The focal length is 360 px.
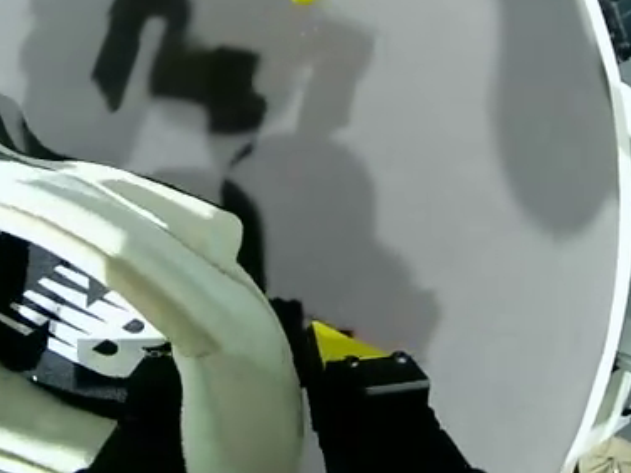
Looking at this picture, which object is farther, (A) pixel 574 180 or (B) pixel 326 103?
(A) pixel 574 180

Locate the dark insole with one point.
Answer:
[44, 322]

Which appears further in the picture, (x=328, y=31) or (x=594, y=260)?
(x=594, y=260)

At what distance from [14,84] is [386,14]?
0.211 metres

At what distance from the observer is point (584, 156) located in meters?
0.193

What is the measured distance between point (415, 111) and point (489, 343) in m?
0.136

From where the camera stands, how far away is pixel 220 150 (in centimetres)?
15.1

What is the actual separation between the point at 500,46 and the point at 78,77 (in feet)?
0.800

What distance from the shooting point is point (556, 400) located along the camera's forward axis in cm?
20.1

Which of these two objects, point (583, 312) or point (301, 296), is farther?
point (583, 312)

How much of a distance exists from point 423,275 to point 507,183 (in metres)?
0.073

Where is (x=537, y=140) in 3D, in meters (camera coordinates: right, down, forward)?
(0.139, -0.055, 0.183)

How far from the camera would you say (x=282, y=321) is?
6.28 inches

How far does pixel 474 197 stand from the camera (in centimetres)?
17.5

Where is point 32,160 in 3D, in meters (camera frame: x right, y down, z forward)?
(-0.139, -0.033, 0.131)

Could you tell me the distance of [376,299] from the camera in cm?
16.7

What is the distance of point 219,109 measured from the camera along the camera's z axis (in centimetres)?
15.0

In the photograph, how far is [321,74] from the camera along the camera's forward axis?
0.516ft
